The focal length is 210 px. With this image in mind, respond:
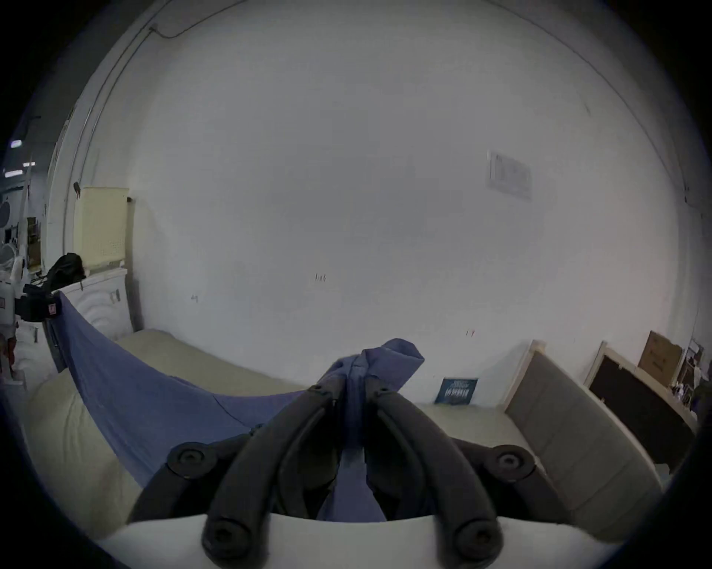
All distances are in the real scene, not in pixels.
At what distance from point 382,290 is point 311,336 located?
12.89 inches

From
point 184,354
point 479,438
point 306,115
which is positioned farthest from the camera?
point 184,354

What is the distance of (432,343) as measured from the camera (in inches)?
30.24

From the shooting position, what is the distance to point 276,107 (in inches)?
24.28

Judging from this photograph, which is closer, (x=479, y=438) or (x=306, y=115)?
(x=479, y=438)

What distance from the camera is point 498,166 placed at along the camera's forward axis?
60.7 centimetres

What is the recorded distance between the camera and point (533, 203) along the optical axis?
0.62 meters

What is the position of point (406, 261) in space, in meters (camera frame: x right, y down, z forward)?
(0.176, -0.083, 0.716)

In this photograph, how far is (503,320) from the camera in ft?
2.38

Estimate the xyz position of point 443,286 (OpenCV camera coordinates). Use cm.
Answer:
(31.8, 0.7, 72.3)

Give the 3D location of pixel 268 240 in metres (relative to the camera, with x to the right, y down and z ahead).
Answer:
(-0.328, -0.168, 0.736)

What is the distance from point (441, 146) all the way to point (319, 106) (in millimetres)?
488

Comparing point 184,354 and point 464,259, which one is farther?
point 184,354

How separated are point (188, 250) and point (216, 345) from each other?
1.558 feet

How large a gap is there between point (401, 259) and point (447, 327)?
0.32m

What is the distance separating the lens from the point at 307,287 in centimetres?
76.1

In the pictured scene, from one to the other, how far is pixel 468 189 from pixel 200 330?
1334mm

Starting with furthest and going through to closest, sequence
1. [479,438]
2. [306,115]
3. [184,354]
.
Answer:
[184,354] > [306,115] > [479,438]

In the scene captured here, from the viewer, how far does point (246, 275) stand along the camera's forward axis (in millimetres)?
772

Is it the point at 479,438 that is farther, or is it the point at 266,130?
the point at 266,130

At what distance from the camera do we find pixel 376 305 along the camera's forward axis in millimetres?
755

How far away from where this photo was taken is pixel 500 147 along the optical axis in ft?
1.92

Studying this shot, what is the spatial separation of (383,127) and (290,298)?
726 millimetres
